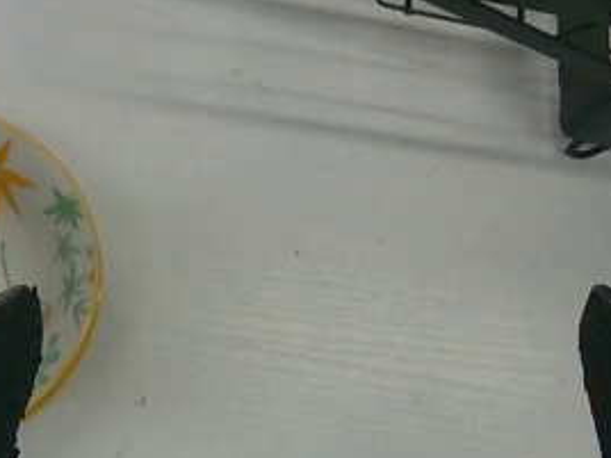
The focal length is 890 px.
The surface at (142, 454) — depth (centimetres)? 36.2 centimetres
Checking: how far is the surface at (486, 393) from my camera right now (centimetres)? 39.8 centimetres
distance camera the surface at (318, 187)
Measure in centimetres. 40.7 centimetres
